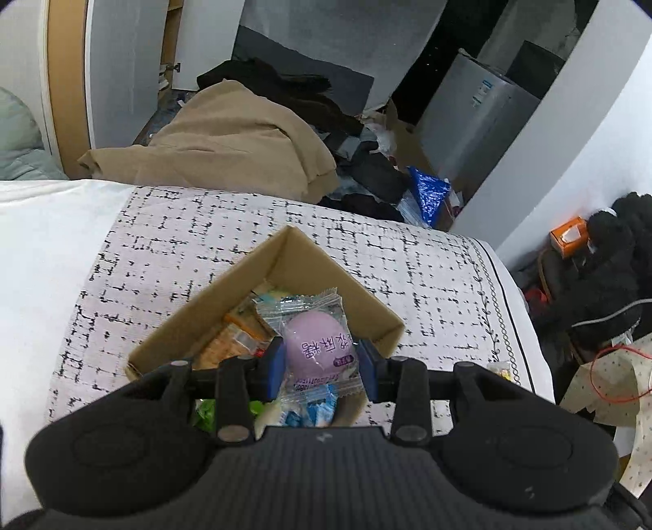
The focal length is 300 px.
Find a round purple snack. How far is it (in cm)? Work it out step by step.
Location: (318, 343)
Edge pixels: (312, 310), (323, 377)
Apparent size = √((323 - 312)² + (377 - 310)²) = 68 px
Actual size ≈ 3.3 cm
Distance from the camera = focal length × actual size / apparent size = 300 × 3.3 / 68 = 14.6 cm
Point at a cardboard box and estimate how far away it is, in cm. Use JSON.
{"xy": [288, 260], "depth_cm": 31.6}
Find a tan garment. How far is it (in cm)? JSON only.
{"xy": [229, 140], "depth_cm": 57.2}
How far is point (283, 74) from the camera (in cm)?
136.4
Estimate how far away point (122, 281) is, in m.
0.296
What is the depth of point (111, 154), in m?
0.490
